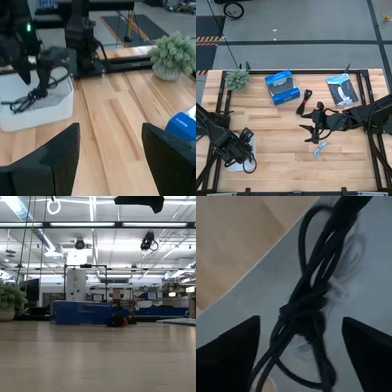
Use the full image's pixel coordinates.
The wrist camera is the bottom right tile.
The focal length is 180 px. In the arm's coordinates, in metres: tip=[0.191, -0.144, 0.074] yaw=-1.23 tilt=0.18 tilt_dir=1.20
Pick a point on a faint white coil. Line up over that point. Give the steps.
Faint white coil: pixel (350, 267)
Where the gripper would land: (307, 307)
Error right in the image: about 0.041 m
Error up in the image: about 0.030 m
Image right, in the arm's axes = (cos(yaw), sin(yaw)) = (cos(-1.23), sin(-1.23)) = (0.334, -0.942)
Image up, in the arm's axes = (-sin(yaw), cos(yaw)) = (0.942, 0.334)
Move = error right * image right + error up * image up = 0.041 * (0.334, -0.942) + 0.030 * (0.942, 0.334) = (0.042, -0.029) m
New position = tip + move = (0.191, -0.144) + (0.042, -0.029) = (0.233, -0.173) m
Distance to move = sqrt(0.042^2 + (-0.029)^2) = 0.051 m
Lined up already (within 0.02 m)? 0.051 >= 0.02, so no
